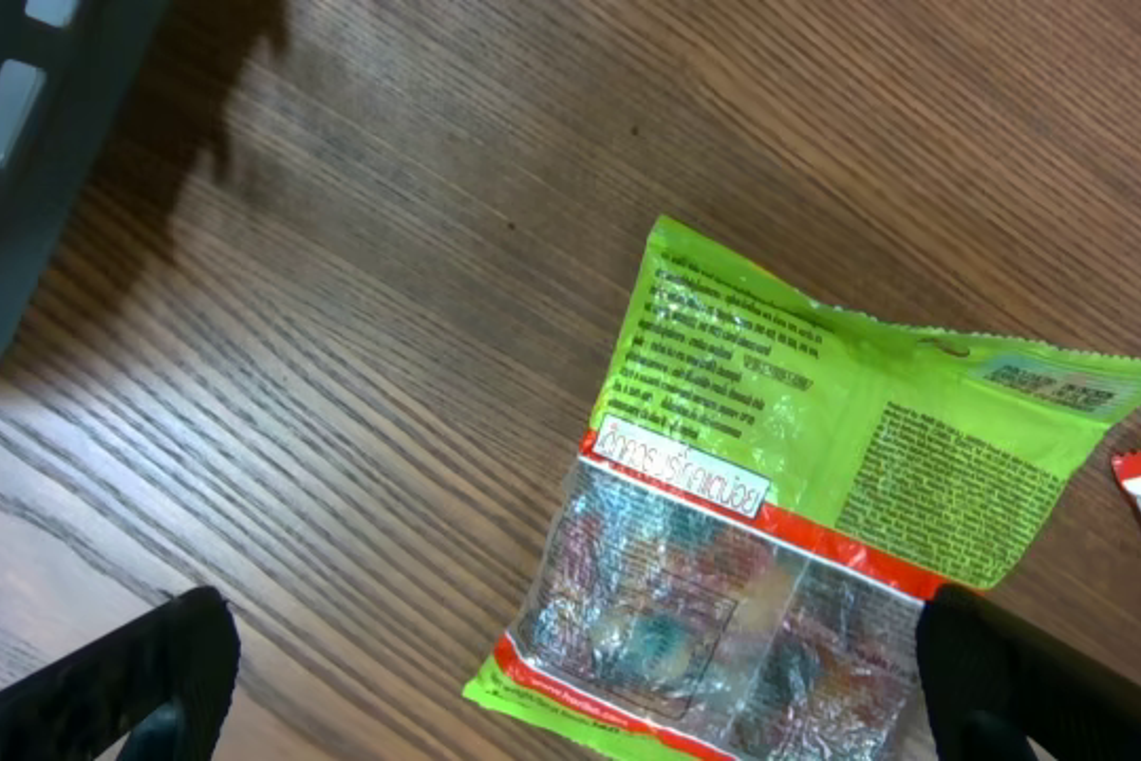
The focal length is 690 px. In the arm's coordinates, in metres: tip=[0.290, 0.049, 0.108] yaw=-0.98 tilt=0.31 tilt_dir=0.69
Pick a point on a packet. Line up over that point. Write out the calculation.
Packet: at (829, 453)
Where the gripper would land: (590, 447)
Error right in the image: about 0.065 m
Error up in the image: about 0.002 m
Image right, in the arm's axes = (cos(yaw), sin(yaw)) = (cos(-0.98), sin(-0.98)) = (0.557, -0.830)
Image up, in the arm's axes = (-sin(yaw), cos(yaw)) = (0.830, 0.557)
Move = error right * image right + error up * image up = 0.065 * (0.557, -0.830) + 0.002 * (0.830, 0.557) = (0.038, -0.053) m
Goal = tip + move = (0.290, 0.049) + (0.038, -0.053) = (0.328, -0.004) m
Distance to move = sqrt(0.038^2 + (-0.053)^2) = 0.065 m
Lined up before the move (within 0.02 m)? 0.065 >= 0.02, so no
